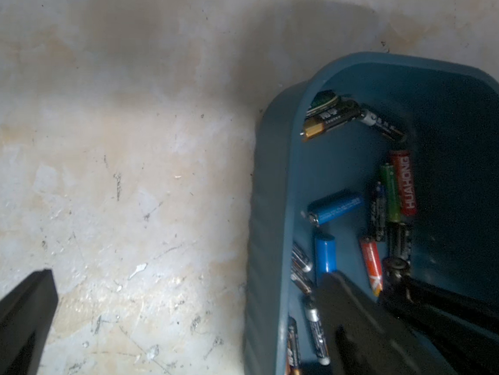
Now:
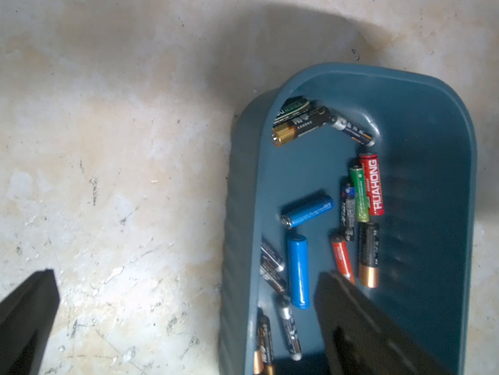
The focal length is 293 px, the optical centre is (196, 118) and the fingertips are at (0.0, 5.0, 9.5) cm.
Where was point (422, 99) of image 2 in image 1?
[461, 90]
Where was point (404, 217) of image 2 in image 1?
[439, 217]
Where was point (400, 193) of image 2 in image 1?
[435, 191]
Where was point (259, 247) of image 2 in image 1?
[290, 245]
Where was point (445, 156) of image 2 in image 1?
[487, 150]
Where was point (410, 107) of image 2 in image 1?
[446, 99]
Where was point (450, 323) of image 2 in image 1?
[491, 328]
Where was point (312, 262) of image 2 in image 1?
[340, 263]
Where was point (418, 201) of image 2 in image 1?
[455, 200]
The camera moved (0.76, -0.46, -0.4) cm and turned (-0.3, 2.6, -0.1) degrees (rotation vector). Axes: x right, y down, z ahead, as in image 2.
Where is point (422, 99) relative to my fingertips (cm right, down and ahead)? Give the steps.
In image 1: (461, 90)
Lens distortion: small
With the camera's turn undone = (461, 90) rotated by (0.3, -2.6, 0.1) degrees = (438, 90)
Disparity in x = 438 - 422 = 16 px
Pixels from centre = 438 - 196 = 242 px
Depth = (focal length * move right - pixels from centre * move ahead) / disparity = (293 * 0.76 - 242 * (-0.4)) / 16 = (222.68 - (-96.8)) / 16 = 319.48 / 16 = 20.0 cm
Right of the camera = (x - centre x) * depth / focal length = (422 - 196) * 20.0 / 293 = 15.4 cm
Down from the camera = (y - centre y) * depth / focal length = (99 - 118) * 20.0 / 293 = -1.3 cm
Offset = (right, down, depth) - fingertips = (15.4, -1.3, 20.0) - (0.0, 5.0, 9.5) = (15.4, -6.3, 10.5) cm
Would closing now pinch that exact spot? no
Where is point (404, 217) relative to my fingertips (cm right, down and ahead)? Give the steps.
In image 1: (439, 217)
Lens distortion: small
With the camera's turn undone = (439, 217) rotated by (0.3, -2.6, 0.1) degrees = (417, 212)
Disparity in x = 417 - 404 = 13 px
Pixels from centre = 417 - 196 = 221 px
Depth = (focal length * move right - pixels from centre * move ahead) / disparity = (293 * 0.76 - 221 * (-0.4)) / 13 = (222.68 - (-88.4)) / 13 = 311.08 / 13 = 23.9 cm
Right of the camera: about 17.1 cm
Down from the camera: about 7.6 cm
Offset = (right, down, depth) - fingertips = (17.1, 7.6, 23.9) - (0.0, 5.0, 9.5) = (17.1, 2.6, 14.4) cm
Would closing now pinch that exact spot? no
